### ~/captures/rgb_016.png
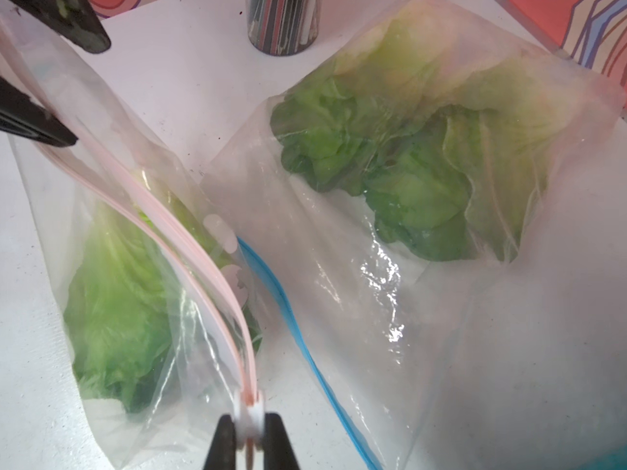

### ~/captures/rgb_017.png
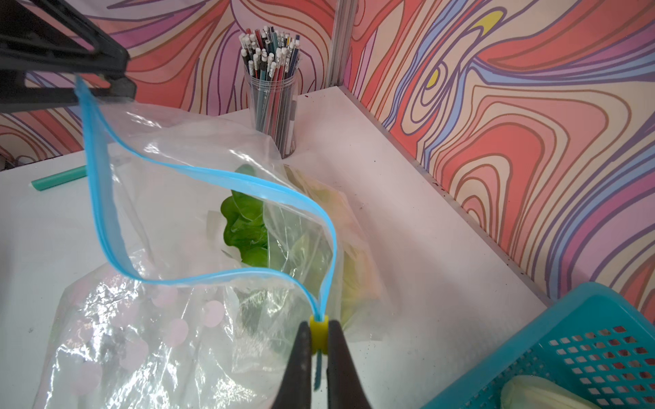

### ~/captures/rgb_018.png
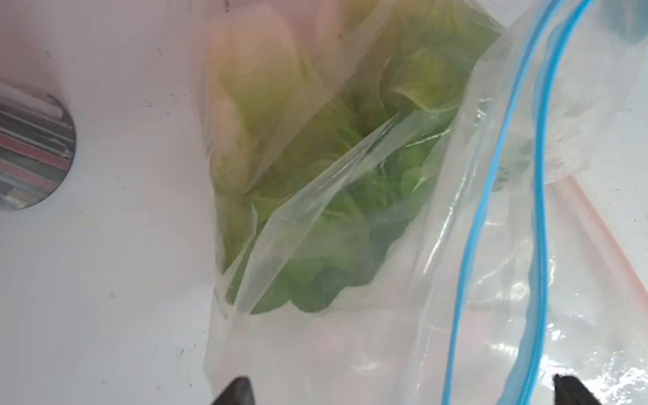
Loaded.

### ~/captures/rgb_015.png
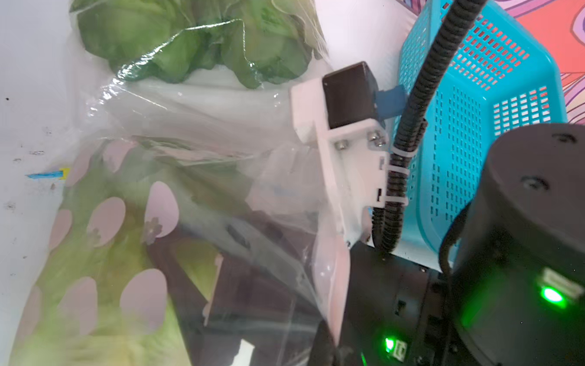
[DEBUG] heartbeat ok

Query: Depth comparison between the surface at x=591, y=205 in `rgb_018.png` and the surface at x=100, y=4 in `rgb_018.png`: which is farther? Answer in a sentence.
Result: Checking the surface at x=591, y=205 in `rgb_018.png` against the surface at x=100, y=4 in `rgb_018.png`, the farther from the camera turns out to be the surface at x=100, y=4 in `rgb_018.png`.
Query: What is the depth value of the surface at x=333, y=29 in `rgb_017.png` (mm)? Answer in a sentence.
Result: From where the picture was taken, the surface at x=333, y=29 in `rgb_017.png` is about 566 mm away.
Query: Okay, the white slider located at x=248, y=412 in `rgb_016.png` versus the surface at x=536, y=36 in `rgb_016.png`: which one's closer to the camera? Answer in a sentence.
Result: Of the white slider located at x=248, y=412 in `rgb_016.png` and the surface at x=536, y=36 in `rgb_016.png`, the one in front from the camera's view is the white slider located at x=248, y=412 in `rgb_016.png`.
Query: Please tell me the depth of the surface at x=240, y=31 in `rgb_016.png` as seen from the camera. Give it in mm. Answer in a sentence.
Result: The surface at x=240, y=31 in `rgb_016.png` lies at roughly 401 mm from the camera.
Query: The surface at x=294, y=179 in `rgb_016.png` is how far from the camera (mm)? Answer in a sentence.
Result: The surface at x=294, y=179 in `rgb_016.png` appears at a camera distance of 321 mm.
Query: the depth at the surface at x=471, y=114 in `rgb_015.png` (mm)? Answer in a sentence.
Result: Seen from the camera, the surface at x=471, y=114 in `rgb_015.png` lies at a depth of 450 mm.
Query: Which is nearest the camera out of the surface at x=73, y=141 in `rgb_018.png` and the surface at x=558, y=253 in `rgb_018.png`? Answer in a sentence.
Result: From the camera's viewpoint, the closer of the surface at x=73, y=141 in `rgb_018.png` and the surface at x=558, y=253 in `rgb_018.png` is the surface at x=558, y=253 in `rgb_018.png`.
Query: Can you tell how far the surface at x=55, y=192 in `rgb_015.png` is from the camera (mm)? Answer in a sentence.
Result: The depth of the surface at x=55, y=192 in `rgb_015.png` is 238 mm.
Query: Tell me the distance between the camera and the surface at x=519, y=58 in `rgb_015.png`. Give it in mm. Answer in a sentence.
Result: The range from the camera to the surface at x=519, y=58 in `rgb_015.png` is 404 mm.
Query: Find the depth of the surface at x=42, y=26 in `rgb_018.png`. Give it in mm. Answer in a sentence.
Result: The depth of the surface at x=42, y=26 in `rgb_018.png` is 372 mm.
